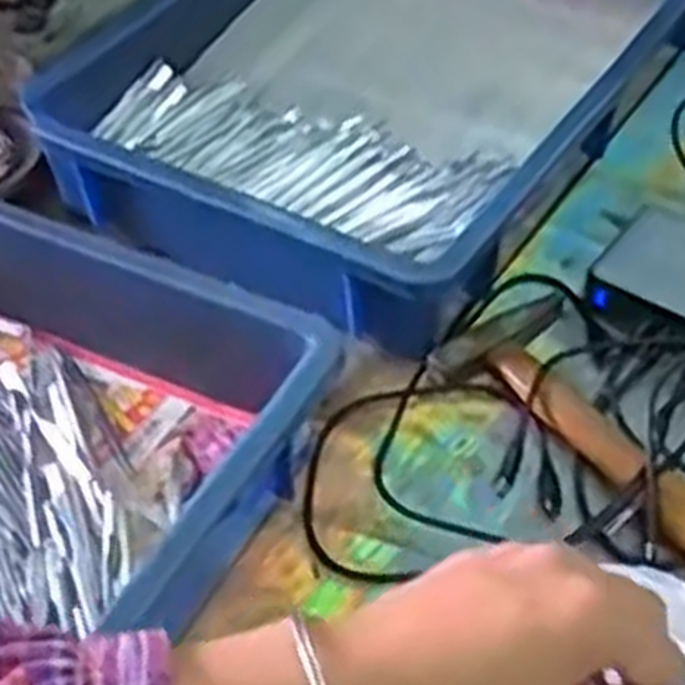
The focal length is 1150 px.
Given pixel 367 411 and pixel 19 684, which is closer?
pixel 19 684

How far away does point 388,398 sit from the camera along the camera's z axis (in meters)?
0.583

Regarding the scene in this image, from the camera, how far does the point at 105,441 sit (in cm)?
57.1

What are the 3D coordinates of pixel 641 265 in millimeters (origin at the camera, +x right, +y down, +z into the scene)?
(159, -41, 608)

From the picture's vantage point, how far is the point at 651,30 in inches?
26.84

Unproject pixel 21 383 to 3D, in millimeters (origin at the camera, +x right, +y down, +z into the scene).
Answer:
(-165, 21, 594)

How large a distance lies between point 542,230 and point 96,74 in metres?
0.281

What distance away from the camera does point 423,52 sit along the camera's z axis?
81.2 cm

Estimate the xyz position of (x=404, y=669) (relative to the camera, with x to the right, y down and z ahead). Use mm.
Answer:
(18, 97, 337)

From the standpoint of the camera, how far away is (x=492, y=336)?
0.592 metres

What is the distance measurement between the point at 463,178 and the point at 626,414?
16.4 centimetres

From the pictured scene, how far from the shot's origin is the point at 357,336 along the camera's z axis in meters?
0.612

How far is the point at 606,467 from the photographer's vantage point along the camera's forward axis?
557 millimetres

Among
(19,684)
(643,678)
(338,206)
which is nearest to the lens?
(19,684)

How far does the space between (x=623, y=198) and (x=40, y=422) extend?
1.243 ft

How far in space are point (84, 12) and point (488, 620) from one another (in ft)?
1.788

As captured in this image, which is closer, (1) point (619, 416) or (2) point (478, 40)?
(1) point (619, 416)

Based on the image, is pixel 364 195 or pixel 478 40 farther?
pixel 478 40

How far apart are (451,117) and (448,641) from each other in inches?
18.69

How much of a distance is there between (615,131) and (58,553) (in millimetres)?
436

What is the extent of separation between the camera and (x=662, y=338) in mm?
586

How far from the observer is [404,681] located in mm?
336

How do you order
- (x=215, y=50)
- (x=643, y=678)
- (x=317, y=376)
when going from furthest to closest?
1. (x=215, y=50)
2. (x=317, y=376)
3. (x=643, y=678)
